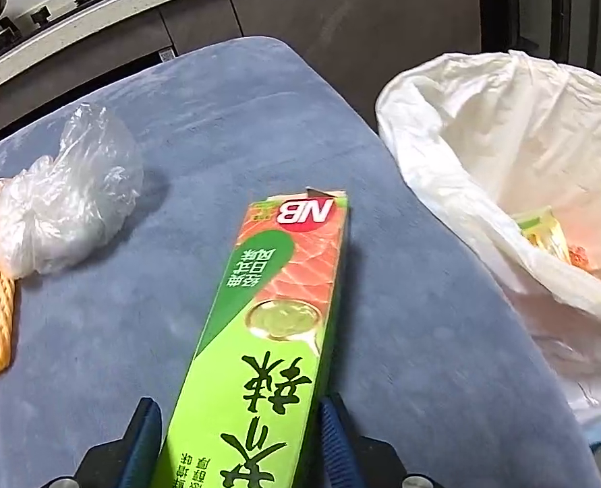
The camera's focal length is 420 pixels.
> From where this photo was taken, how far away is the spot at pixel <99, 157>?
184 millimetres
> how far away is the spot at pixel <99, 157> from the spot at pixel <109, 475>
156 millimetres
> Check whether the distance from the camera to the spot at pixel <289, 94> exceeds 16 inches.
No
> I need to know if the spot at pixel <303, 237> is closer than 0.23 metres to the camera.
Yes
